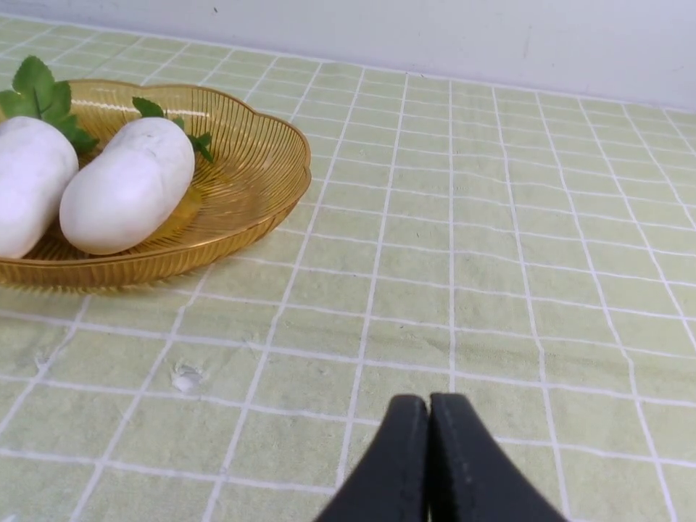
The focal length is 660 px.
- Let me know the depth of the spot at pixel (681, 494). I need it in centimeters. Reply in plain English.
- From the lens, the spot at pixel (681, 494) is about 28.8 cm away.
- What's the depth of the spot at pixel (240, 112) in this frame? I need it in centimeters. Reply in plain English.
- The depth of the spot at pixel (240, 112) is 51.9 cm.
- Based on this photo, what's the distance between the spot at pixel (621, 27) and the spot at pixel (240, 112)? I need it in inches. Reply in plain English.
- The distance separating the spot at pixel (621, 27) and the spot at pixel (240, 112) is roughly 17.8 in.
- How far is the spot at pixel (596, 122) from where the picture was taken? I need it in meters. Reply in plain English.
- The spot at pixel (596, 122) is at a depth of 0.687 m.
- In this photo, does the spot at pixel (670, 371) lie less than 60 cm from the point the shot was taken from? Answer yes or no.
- yes
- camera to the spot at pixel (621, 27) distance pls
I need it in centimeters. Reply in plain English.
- In camera coordinates, the spot at pixel (621, 27) has a depth of 70.9 cm.
